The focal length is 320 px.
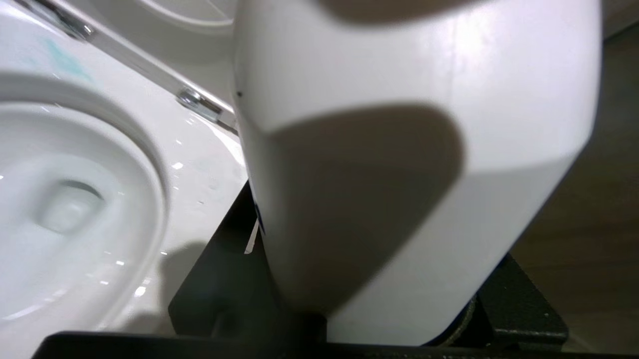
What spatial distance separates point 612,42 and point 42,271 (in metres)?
0.912

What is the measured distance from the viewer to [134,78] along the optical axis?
0.406 meters

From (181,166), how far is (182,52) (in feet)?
0.444

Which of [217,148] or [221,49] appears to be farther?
[217,148]

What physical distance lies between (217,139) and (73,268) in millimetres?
271

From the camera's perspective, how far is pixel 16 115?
0.397 m

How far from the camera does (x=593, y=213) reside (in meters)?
0.790

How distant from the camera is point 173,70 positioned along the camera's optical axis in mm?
387

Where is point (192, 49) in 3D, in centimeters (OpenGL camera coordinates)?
(-14.4, 14.6, -35.6)

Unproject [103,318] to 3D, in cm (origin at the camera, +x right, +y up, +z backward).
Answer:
(-25.5, -16.2, -37.1)

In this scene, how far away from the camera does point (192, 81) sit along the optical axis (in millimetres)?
394

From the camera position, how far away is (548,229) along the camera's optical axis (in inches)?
34.67

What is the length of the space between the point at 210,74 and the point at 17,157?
0.298m

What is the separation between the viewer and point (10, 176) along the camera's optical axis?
0.434 meters

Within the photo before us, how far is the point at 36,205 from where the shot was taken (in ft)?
1.532

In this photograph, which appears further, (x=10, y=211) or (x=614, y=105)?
(x=614, y=105)

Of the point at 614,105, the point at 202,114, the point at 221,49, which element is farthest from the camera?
the point at 614,105
